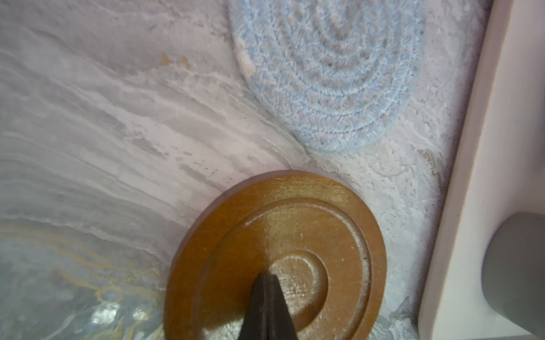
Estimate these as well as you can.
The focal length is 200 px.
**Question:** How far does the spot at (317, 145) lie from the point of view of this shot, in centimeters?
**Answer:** 10.0

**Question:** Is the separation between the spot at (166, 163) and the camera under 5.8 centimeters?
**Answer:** no

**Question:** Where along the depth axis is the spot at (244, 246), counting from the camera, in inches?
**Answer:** 3.4

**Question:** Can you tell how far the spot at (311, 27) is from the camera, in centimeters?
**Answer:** 9.5

